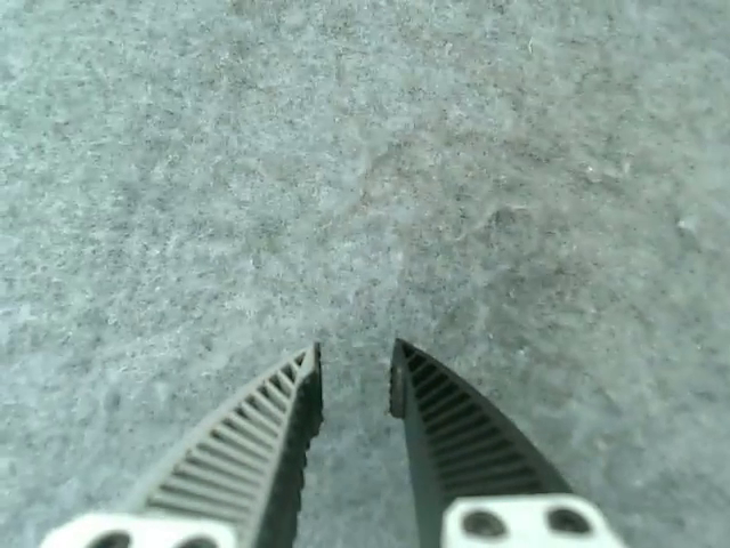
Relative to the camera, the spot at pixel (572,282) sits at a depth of 15.9 centimeters.
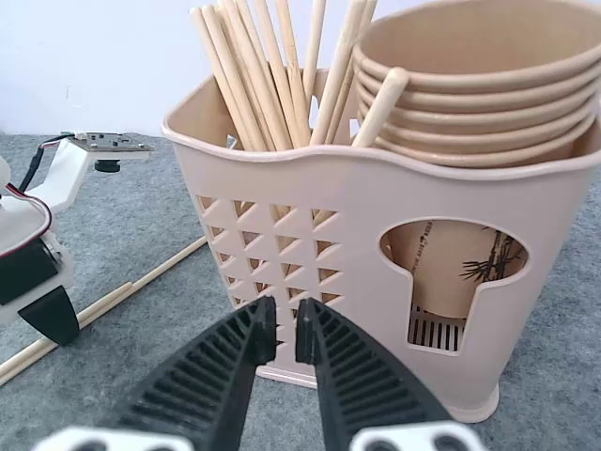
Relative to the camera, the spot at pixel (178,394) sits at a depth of 8.5 centimeters.
